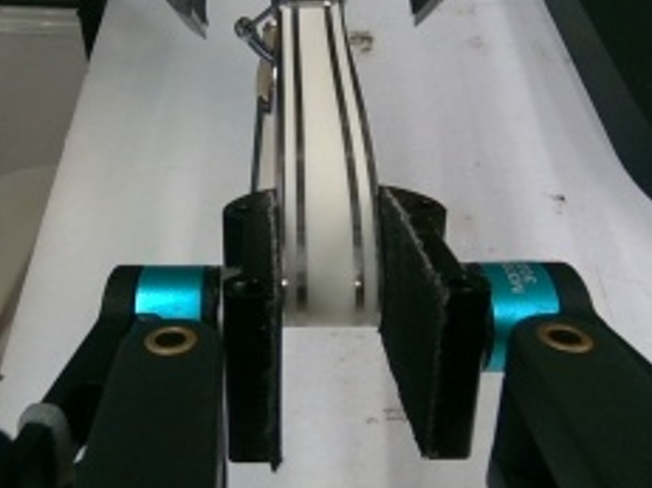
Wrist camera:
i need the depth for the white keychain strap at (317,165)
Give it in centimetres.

9.3

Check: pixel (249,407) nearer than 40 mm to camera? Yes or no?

no

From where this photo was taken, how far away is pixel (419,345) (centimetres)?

7.8

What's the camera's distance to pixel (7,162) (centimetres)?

115.2

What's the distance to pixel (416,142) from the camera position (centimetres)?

33.8

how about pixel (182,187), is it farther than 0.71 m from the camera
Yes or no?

no

